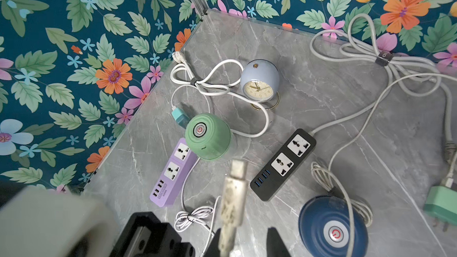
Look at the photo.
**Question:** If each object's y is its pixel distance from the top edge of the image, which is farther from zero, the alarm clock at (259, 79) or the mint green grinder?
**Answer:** the mint green grinder

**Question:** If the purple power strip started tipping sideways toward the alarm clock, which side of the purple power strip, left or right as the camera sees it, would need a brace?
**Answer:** right

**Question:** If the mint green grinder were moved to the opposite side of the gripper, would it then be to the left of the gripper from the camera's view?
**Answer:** no

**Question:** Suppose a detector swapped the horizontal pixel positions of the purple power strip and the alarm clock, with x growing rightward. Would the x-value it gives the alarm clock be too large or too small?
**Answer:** too small

